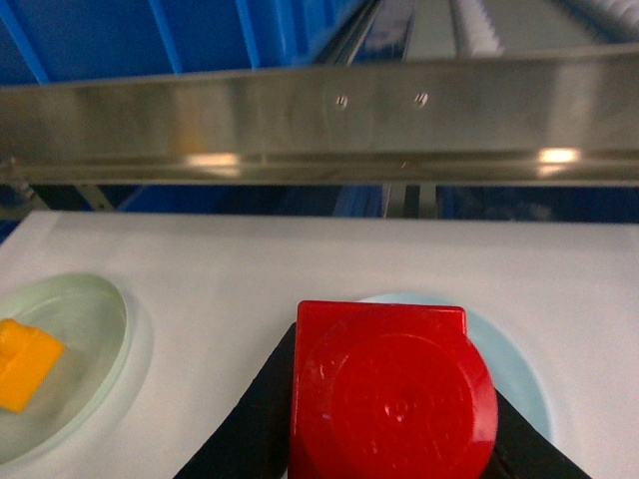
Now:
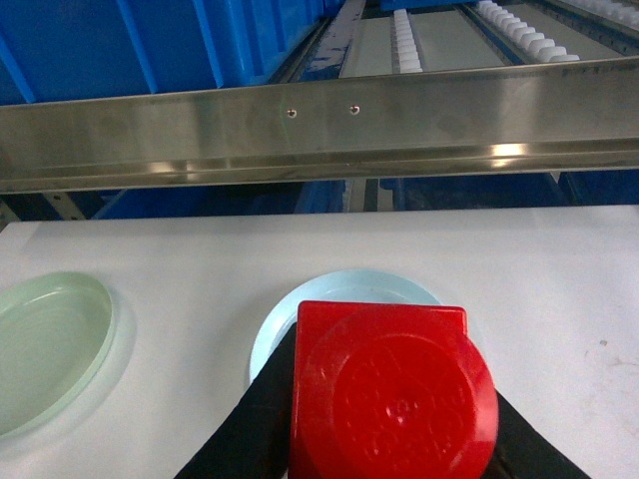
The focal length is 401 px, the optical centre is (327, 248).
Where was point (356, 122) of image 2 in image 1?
[416, 115]
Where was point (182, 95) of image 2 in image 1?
[210, 77]
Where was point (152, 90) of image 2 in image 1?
[175, 69]
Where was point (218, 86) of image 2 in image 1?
[253, 66]
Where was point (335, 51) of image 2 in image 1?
[396, 26]
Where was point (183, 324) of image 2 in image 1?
[204, 341]
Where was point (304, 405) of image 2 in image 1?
on the gripper
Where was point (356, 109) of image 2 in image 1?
[421, 99]
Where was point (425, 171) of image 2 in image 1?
[500, 177]
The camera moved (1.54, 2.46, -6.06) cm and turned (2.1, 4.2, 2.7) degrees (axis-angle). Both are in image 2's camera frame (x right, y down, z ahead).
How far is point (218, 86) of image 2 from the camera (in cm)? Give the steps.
Same point in image 1: (253, 66)
Lens distortion: small
Without the rotation = (253, 66) rotated by (-2.1, -4.2, -2.7) degrees = (215, 85)
Shift in x = 215 - 218 = -3 px, too small to triangulate
Depth by eye: about 35.5 cm
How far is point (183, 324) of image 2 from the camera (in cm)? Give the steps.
Same point in image 1: (204, 341)
Lens distortion: small
Without the rotation = (204, 341) rotated by (-2.1, -4.2, -2.7) degrees = (175, 366)
Shift in y = 366 - 324 = 42 px
Pixels from centre = 366 - 248 = 118 px
Depth = (focal length * move down - pixels from centre * move ahead) / shift = (401 * 2.46 - 118 * (-6.06)) / 42 = (986.46 - (-715.08)) / 42 = 1701.54 / 42 = 40.5 cm
